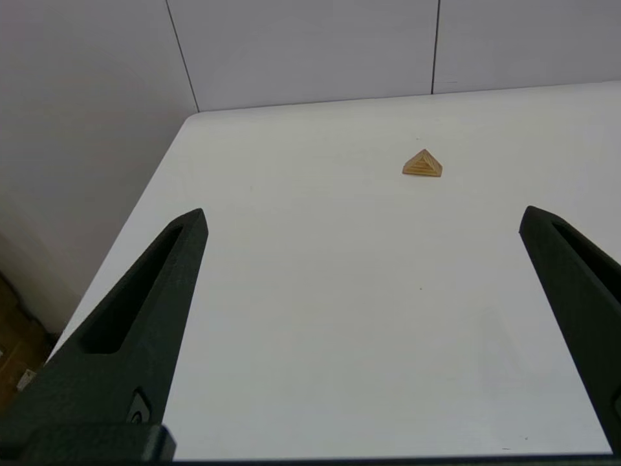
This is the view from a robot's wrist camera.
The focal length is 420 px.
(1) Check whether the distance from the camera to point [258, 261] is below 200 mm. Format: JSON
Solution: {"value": false}
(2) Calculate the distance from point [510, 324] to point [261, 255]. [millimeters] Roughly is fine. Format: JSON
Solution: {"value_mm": 243}
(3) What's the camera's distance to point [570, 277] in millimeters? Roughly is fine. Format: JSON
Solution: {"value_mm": 96}
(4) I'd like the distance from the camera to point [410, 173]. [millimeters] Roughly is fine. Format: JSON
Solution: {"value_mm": 521}
